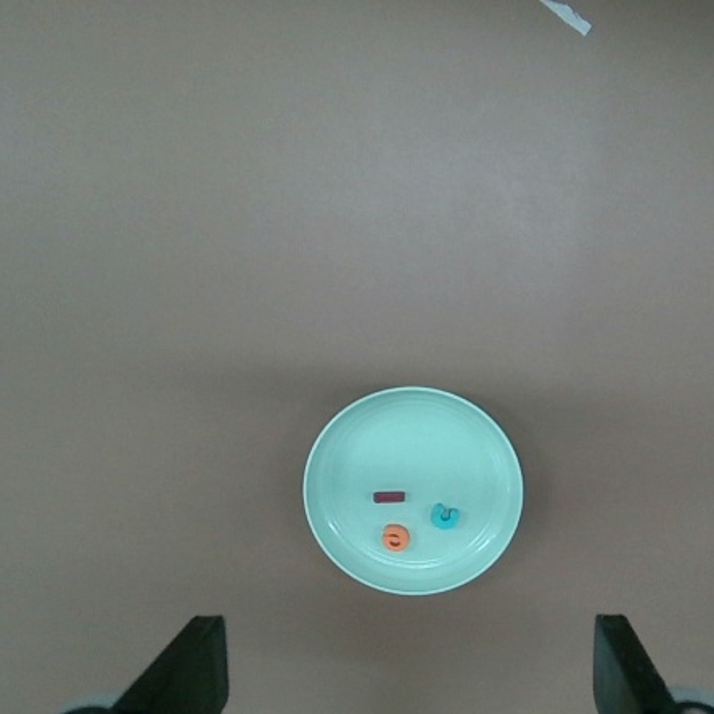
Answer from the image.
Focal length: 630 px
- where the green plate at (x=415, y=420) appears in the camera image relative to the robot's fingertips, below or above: above
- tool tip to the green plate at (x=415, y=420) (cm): 41
